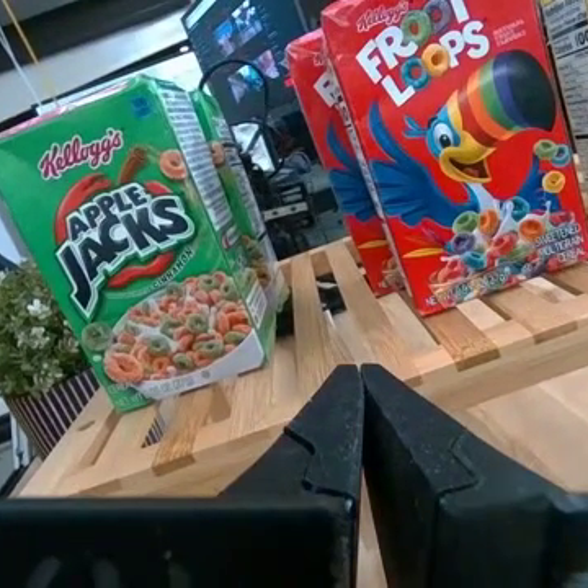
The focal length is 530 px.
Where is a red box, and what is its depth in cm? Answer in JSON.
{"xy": [459, 147], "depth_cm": 19.8}
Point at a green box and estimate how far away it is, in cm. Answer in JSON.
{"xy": [149, 245], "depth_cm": 20.9}
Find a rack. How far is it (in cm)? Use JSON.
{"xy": [324, 340], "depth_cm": 23.5}
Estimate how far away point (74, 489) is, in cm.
18.5
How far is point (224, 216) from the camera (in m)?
0.227
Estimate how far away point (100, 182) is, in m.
0.202
